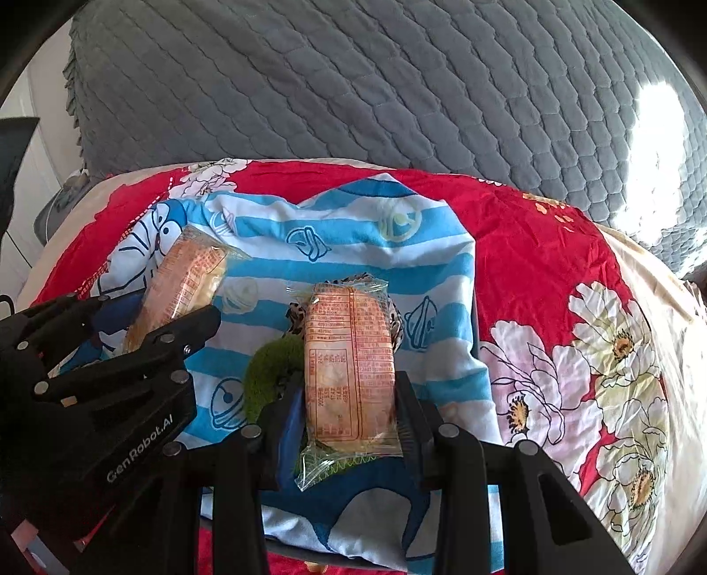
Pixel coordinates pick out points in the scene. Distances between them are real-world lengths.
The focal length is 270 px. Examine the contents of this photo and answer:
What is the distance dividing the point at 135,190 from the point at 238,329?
34.3 cm

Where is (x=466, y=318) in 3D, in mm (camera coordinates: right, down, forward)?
(66, 6, 145)

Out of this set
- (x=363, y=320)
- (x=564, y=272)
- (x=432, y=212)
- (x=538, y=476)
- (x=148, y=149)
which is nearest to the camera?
(x=538, y=476)

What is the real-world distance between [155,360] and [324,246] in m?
0.149

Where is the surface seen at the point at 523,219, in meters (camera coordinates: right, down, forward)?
(0.194, -0.100, 0.249)

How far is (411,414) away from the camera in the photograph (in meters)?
0.084

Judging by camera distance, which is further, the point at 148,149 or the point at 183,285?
the point at 148,149

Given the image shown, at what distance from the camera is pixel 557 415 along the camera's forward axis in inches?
5.61

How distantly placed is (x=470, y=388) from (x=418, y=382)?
48mm

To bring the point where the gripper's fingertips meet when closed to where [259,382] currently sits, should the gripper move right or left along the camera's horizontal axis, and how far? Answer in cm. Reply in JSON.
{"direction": "left", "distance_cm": 4.9}

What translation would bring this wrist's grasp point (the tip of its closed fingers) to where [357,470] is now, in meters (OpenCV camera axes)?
(0.003, 0.056, 0.008)

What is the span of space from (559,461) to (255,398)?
203 millimetres

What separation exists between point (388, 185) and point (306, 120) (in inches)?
10.58

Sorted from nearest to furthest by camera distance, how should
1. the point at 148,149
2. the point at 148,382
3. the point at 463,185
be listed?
the point at 148,382
the point at 463,185
the point at 148,149

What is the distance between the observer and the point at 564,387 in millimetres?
153

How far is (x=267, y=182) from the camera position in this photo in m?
0.298

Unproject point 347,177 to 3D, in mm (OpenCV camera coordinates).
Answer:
(-3, -155, 297)

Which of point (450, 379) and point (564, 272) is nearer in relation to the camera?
point (450, 379)

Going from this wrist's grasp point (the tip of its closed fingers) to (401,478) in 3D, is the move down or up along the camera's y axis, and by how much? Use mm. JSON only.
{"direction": "down", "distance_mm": 58}

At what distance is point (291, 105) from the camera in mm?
320

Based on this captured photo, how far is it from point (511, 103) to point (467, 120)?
8.4 cm

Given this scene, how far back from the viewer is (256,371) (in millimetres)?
135

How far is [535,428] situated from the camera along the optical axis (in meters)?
0.140

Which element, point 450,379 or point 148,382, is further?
point 450,379

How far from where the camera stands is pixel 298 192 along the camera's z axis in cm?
28.5

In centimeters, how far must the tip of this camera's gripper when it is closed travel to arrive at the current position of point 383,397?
2.9

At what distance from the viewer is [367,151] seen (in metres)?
0.368
